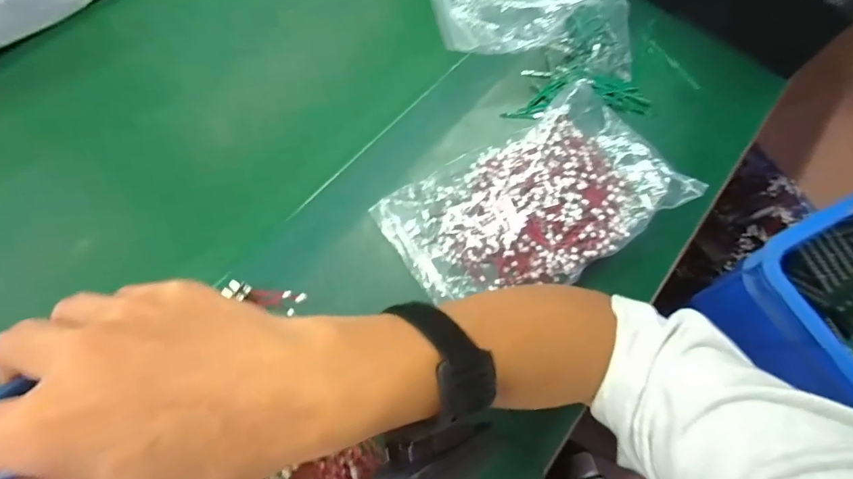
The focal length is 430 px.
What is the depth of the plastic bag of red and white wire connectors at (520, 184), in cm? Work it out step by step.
Endpoints: (415, 280), (648, 142)
Actual span ≈ 24.2 cm
Apparent span = √((648 - 415)² + (280 - 142)²) = 271 px
Depth = focal length × actual span / apparent span = 430 × 24.2 / 271 = 38.4 cm
